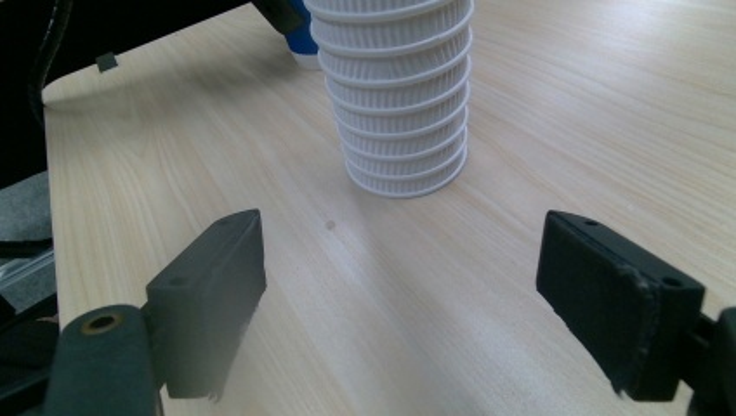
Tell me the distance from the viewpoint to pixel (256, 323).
0.187m
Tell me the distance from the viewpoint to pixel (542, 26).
0.336m
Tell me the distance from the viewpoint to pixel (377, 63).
0.165m
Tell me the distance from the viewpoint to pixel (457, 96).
0.191m
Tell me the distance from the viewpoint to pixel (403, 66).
0.165m
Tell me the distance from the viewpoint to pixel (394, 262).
0.198m
